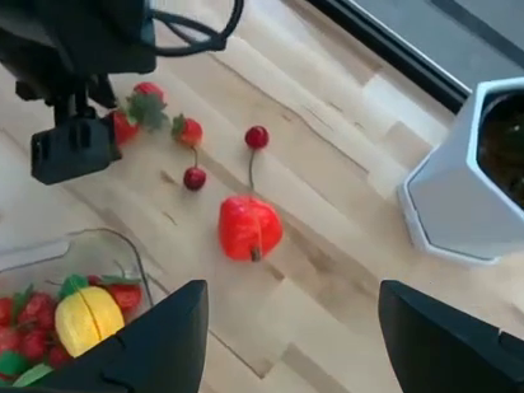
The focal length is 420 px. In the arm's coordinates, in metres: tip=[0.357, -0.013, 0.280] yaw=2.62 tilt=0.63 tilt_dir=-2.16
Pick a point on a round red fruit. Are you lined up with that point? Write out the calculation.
Round red fruit: pixel (195, 177)
Where the gripper would land if lowered vertically: (261, 329)
Offset right in the image ≈ -0.066 m
Offset up in the image ≈ 0.143 m
Image right, in the arm's axes = (cos(yaw), sin(yaw)) = (cos(2.62), sin(2.62)) = (-0.867, 0.498)
Image up, in the arm's axes = (-sin(yaw), cos(yaw)) = (-0.498, -0.867)
Move = offset right · image right + offset up · image up = -0.066 · (-0.867, 0.498) + 0.143 · (-0.498, -0.867) = (-0.014, -0.157) m
Target = tip + move = (0.357, -0.013) + (-0.014, -0.157) = (0.343, -0.170) m
Distance to move = √((-0.014)² + (-0.157)²) = 0.158 m
Lined up (within 0.02 m)? 0.158 ≥ 0.02, so no
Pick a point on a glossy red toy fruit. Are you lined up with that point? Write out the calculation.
Glossy red toy fruit: pixel (251, 230)
Where the gripper would land if lowered vertically: (261, 329)
Offset right in the image ≈ -0.011 m
Offset up in the image ≈ 0.084 m
Image right, in the arm's axes = (cos(yaw), sin(yaw)) = (cos(2.62), sin(2.62)) = (-0.867, 0.498)
Image up, in the arm's axes = (-sin(yaw), cos(yaw)) = (-0.498, -0.867)
Move = offset right · image right + offset up · image up = -0.011 · (-0.867, 0.498) + 0.084 · (-0.498, -0.867) = (-0.032, -0.078) m
Target = tip + move = (0.357, -0.013) + (-0.032, -0.078) = (0.325, -0.091) m
Distance to move = √((-0.032)² + (-0.078)²) = 0.084 m
Lined up (within 0.02 m)? 0.084 ≥ 0.02, so no
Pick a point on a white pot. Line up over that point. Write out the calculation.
White pot: pixel (472, 227)
Where the gripper would land if lowered vertically: (261, 329)
Offset right in the image ≈ 0.170 m
Offset up in the image ≈ 0.080 m
Image right, in the arm's axes = (cos(yaw), sin(yaw)) = (cos(2.62), sin(2.62)) = (-0.867, 0.498)
Image up, in the arm's axes = (-sin(yaw), cos(yaw)) = (-0.498, -0.867)
Move = offset right · image right + offset up · image up = 0.170 · (-0.867, 0.498) + 0.080 · (-0.498, -0.867) = (-0.187, 0.015) m
Target = tip + move = (0.357, -0.013) + (-0.187, 0.015) = (0.170, 0.002) m
Distance to move = √((-0.187)² + 0.015²) = 0.188 m
Already lined up (within 0.02 m)? 0.188 ≥ 0.02, so no
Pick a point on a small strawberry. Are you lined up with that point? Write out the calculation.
Small strawberry: pixel (186, 131)
Where the gripper would land if lowered vertically: (261, 329)
Offset right in the image ≈ -0.078 m
Offset up in the image ≈ 0.193 m
Image right, in the arm's axes = (cos(yaw), sin(yaw)) = (cos(2.62), sin(2.62)) = (-0.867, 0.498)
Image up, in the arm's axes = (-sin(yaw), cos(yaw)) = (-0.498, -0.867)
Move = offset right · image right + offset up · image up = -0.078 · (-0.867, 0.498) + 0.193 · (-0.498, -0.867) = (-0.028, -0.206) m
Target = tip + move = (0.357, -0.013) + (-0.028, -0.206) = (0.329, -0.219) m
Distance to move = √((-0.028)² + (-0.206)²) = 0.208 m
Lined up (within 0.02 m)? 0.208 ≥ 0.02, so no
